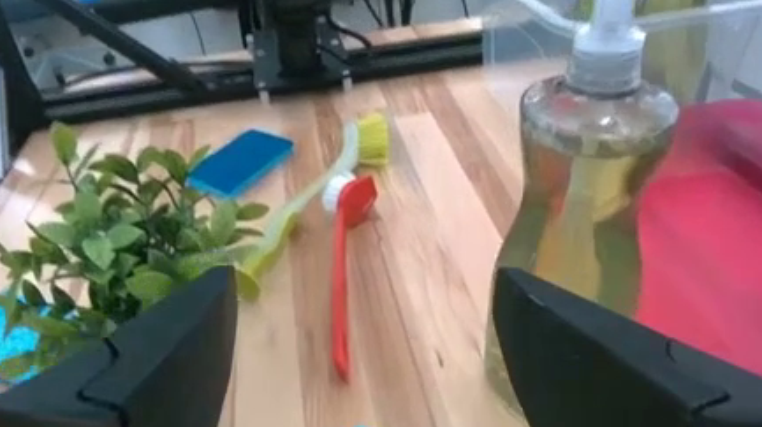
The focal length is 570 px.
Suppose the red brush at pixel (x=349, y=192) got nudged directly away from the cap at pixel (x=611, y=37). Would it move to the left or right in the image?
Left
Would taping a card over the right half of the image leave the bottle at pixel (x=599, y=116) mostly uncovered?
No
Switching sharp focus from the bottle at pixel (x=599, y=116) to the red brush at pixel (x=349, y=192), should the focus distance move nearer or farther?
Farther
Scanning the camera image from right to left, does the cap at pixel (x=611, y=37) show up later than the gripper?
No
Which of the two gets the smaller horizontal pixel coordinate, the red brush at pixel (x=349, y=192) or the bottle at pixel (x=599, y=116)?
The red brush
